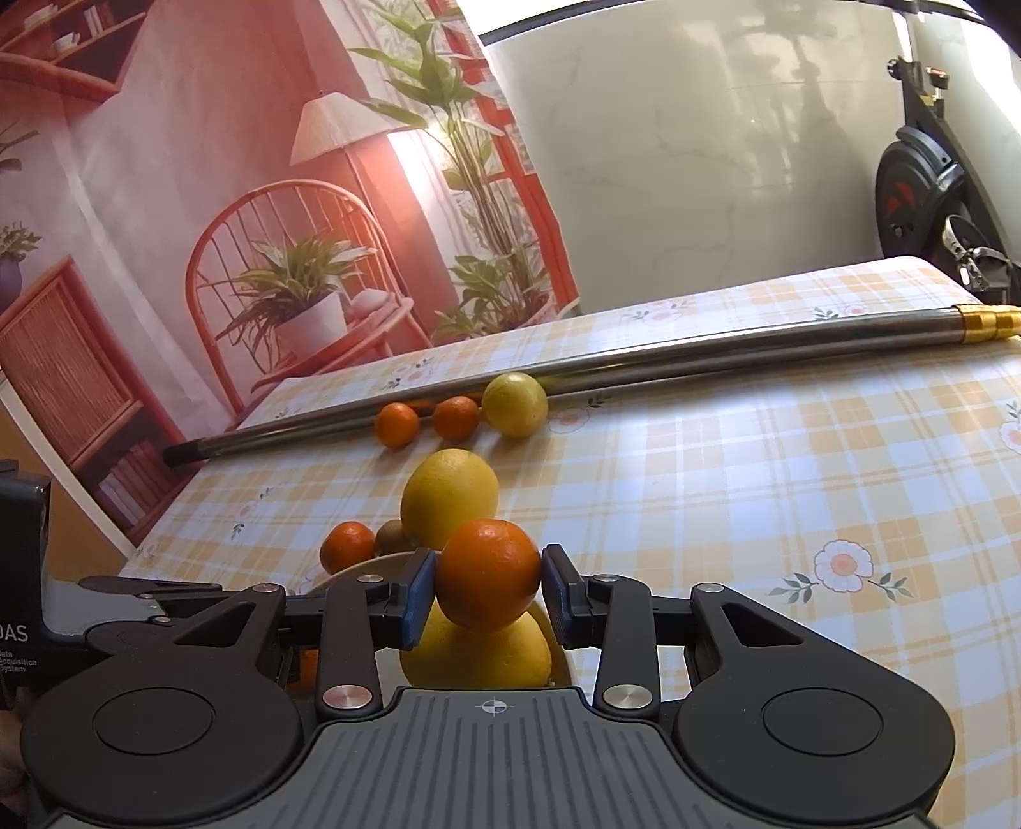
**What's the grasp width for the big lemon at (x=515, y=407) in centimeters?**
approximately 4.7 centimeters

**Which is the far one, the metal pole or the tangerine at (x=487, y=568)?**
the metal pole

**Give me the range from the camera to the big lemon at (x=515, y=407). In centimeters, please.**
approximately 32.7 centimeters

